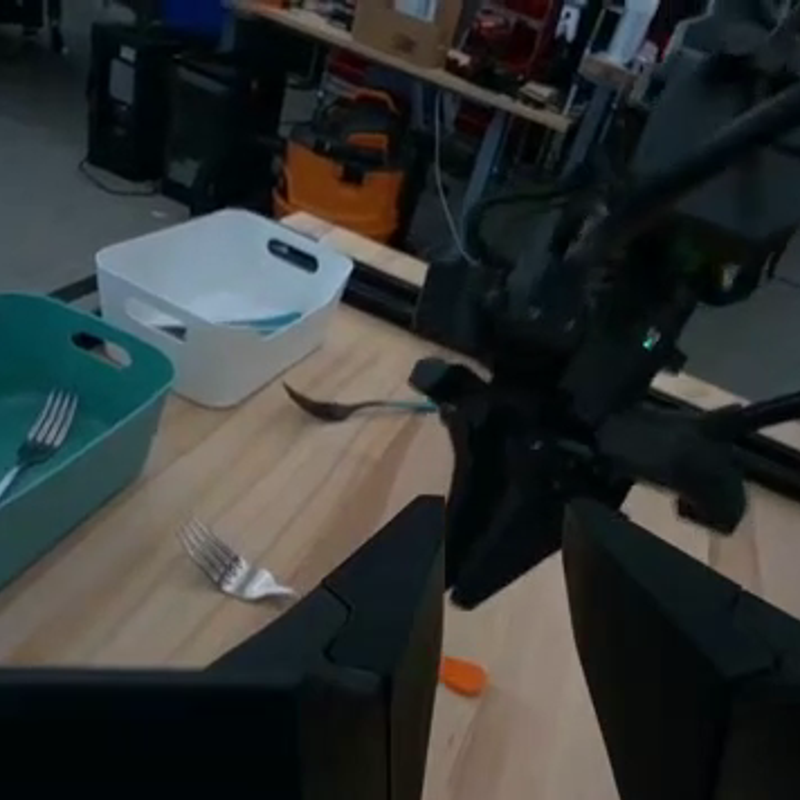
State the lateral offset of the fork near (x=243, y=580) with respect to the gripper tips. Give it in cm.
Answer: 13.6 cm to the left
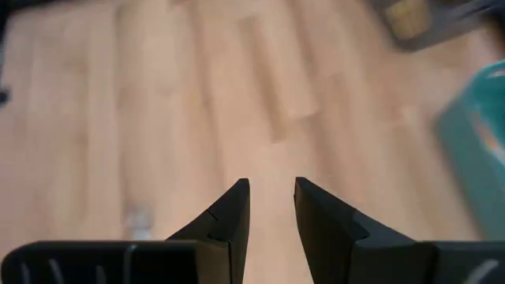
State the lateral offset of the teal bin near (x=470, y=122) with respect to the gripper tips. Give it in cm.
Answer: 19.1 cm to the right
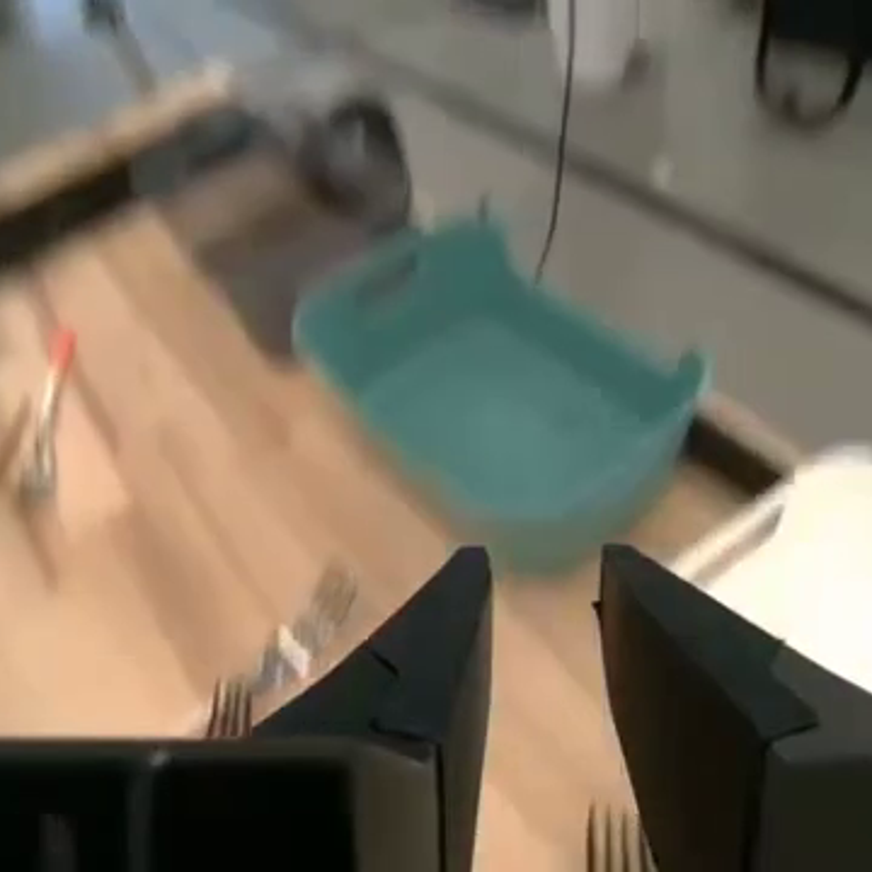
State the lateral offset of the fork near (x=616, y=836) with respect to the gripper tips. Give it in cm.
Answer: 4.5 cm to the right
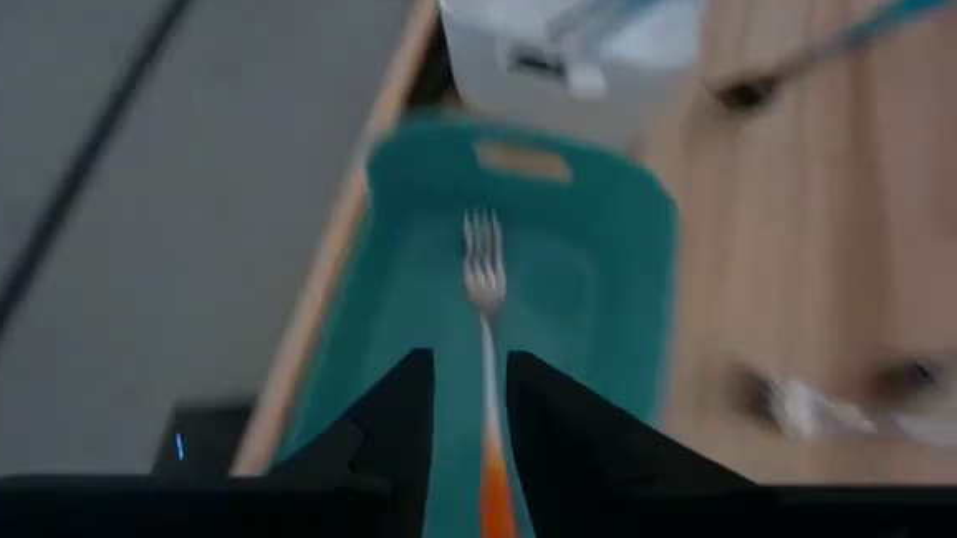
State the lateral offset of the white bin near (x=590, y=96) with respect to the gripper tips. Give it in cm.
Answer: 7.8 cm to the right
